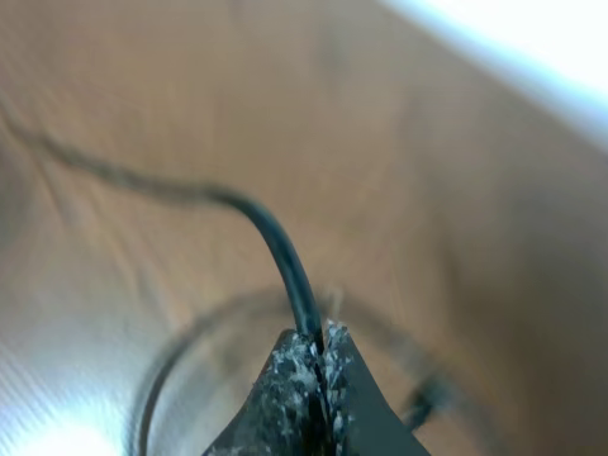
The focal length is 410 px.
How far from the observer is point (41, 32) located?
348mm

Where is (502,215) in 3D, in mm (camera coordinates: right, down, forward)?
(152, -9, 313)

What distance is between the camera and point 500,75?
0.357 meters

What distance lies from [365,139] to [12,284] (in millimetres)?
275

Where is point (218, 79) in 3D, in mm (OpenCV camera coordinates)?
(-71, -124, 341)

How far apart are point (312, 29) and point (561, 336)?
316 millimetres

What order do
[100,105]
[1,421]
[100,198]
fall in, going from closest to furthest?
[1,421]
[100,198]
[100,105]

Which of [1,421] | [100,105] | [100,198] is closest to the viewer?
[1,421]

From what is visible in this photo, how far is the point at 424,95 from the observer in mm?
346

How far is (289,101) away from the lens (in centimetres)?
33.7

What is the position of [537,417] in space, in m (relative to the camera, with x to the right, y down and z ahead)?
(0.152, 0.123, 0.266)

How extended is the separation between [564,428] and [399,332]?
120mm

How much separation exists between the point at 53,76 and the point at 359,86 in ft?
0.825

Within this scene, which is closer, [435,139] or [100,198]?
[100,198]

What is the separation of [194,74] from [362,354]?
10.16 inches

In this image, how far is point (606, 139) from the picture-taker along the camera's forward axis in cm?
34.0

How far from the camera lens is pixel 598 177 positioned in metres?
0.328

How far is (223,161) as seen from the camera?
1.036ft

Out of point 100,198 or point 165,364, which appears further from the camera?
point 100,198

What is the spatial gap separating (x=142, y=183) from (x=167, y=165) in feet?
0.075

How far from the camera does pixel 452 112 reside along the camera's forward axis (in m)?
0.342

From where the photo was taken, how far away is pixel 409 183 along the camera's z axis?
318 mm

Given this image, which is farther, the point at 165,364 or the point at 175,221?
the point at 175,221
